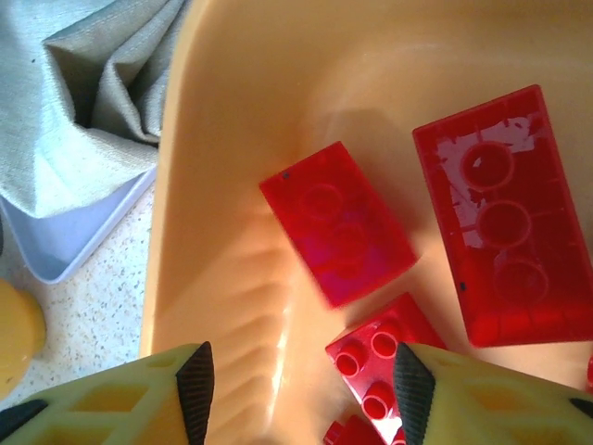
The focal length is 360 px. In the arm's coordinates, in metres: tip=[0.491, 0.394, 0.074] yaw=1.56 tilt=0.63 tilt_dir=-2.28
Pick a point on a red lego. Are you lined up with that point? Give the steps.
Red lego: pixel (511, 234)
Spot straight below the gripper: (356, 317)
Gap right in the image ≈ 0.047 m
Gap up in the image ≈ 0.033 m
Image right, in the arm's axes = (cos(yaw), sin(yaw)) = (cos(1.56), sin(1.56)) = (0.011, 1.000)
Image up, in the arm's axes = (-sin(yaw), cos(yaw)) = (-1.000, 0.011)
Move = gap right * image right + gap up * image up = 0.047 * (0.011, 1.000) + 0.033 * (-1.000, 0.011) = (-0.032, 0.047) m
Goal = tip + move = (0.491, 0.394) + (-0.032, 0.047) = (0.459, 0.441) m
Length of the move = sqrt((-0.032)^2 + 0.047^2) = 0.057 m
Lined up (within 0.02 m)? 0.057 >= 0.02, so no
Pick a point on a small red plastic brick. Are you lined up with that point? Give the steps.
Small red plastic brick: pixel (353, 245)
Spot straight below the gripper: (356, 317)
Gap right in the image ≈ 0.003 m
Gap up in the image ≈ 0.027 m
Image right, in the arm's axes = (cos(yaw), sin(yaw)) = (cos(1.56), sin(1.56)) = (0.011, 1.000)
Image up, in the arm's axes = (-sin(yaw), cos(yaw)) = (-1.000, 0.011)
Move = gap right * image right + gap up * image up = 0.003 * (0.011, 1.000) + 0.027 * (-1.000, 0.011) = (-0.027, 0.003) m
Goal = tip + move = (0.491, 0.394) + (-0.027, 0.003) = (0.464, 0.397) m
Length of the move = sqrt((-0.027)^2 + 0.003^2) = 0.027 m
Lined up (within 0.02 m)? 0.027 >= 0.02, so no
